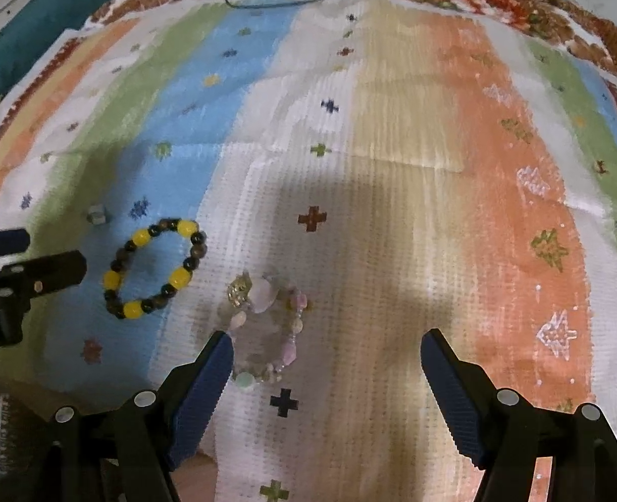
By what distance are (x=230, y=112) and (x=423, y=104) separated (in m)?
0.18

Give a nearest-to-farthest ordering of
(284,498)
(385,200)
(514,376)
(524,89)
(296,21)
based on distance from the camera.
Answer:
(284,498), (514,376), (385,200), (524,89), (296,21)

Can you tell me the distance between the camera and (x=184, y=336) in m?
0.18

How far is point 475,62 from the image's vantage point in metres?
0.30

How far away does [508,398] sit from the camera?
0.220 feet

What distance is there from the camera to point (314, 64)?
0.29 meters

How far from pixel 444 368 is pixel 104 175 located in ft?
1.01

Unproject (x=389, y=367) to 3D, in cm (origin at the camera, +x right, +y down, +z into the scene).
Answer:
(4.5, 6.5, 16.2)

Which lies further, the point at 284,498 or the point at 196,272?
the point at 196,272

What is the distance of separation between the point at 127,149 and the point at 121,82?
159mm

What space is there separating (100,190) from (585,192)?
0.47m

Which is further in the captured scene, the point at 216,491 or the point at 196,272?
the point at 196,272

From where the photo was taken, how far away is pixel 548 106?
10.82 inches

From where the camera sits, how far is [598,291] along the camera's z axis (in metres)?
0.17

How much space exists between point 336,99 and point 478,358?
239 mm

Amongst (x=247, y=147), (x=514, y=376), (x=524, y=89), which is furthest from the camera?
(x=524, y=89)

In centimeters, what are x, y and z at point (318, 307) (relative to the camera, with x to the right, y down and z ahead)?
(0.6, 3.3, 17.9)

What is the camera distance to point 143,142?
0.839 feet

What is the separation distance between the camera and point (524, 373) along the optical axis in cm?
15.4

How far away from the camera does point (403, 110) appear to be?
252 millimetres

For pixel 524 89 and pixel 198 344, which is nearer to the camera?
pixel 198 344

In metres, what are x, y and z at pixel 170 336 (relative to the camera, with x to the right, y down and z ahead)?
(-0.087, 0.053, 0.177)

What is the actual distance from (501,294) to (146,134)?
1.092 ft
